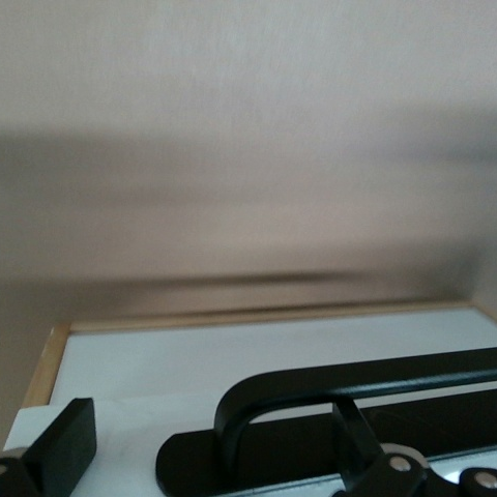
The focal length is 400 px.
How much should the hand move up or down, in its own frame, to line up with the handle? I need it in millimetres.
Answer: Up: 25 millimeters
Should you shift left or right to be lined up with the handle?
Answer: Right
